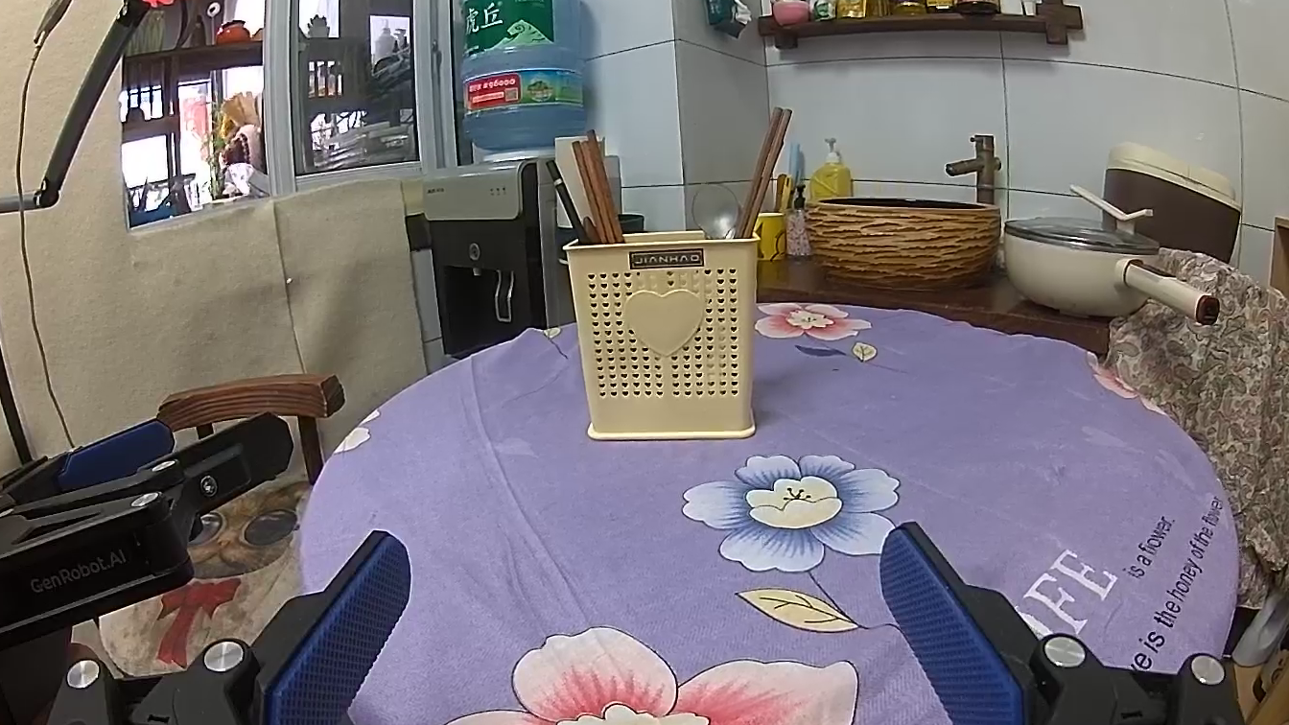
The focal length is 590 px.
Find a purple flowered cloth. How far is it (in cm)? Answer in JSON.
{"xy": [649, 692], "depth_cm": 22.1}
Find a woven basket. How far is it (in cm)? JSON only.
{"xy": [900, 243], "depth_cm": 88.1}
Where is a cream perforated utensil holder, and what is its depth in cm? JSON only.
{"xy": [660, 303], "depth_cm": 42.6}
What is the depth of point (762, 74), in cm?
132.2
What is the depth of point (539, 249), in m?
1.060
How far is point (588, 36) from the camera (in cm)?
113.5
